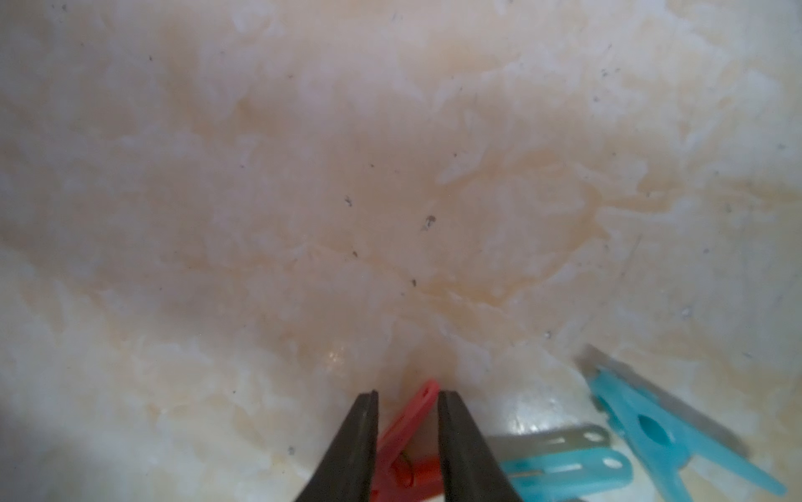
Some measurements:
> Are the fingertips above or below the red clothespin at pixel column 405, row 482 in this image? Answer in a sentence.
In the image, the fingertips are above the red clothespin at pixel column 405, row 482.
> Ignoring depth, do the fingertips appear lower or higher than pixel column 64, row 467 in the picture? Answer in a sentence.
In the picture, the fingertips appear higher than pixel column 64, row 467.
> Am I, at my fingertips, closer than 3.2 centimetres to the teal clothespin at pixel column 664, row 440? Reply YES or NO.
NO
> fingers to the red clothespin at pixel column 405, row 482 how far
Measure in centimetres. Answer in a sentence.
The Euclidean distance from the gripper fingertips to the red clothespin at pixel column 405, row 482 is 3.0 centimetres.
